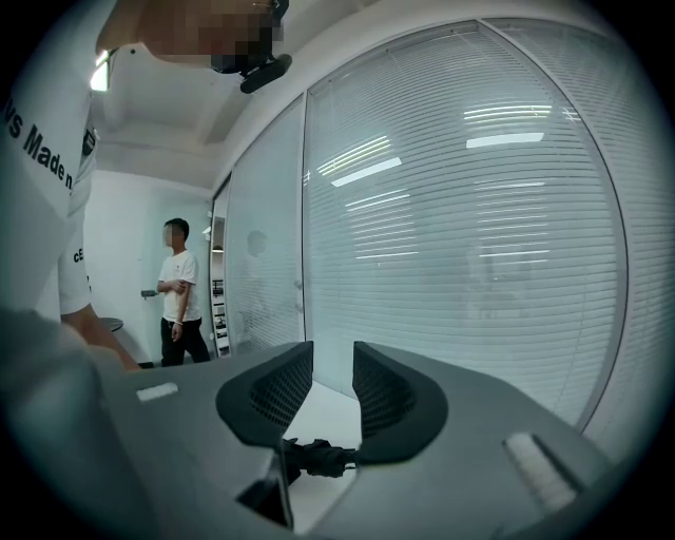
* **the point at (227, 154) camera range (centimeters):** 171.3
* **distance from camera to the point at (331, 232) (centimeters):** 61.1
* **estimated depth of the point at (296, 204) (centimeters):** 72.9
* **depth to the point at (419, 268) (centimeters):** 42.5
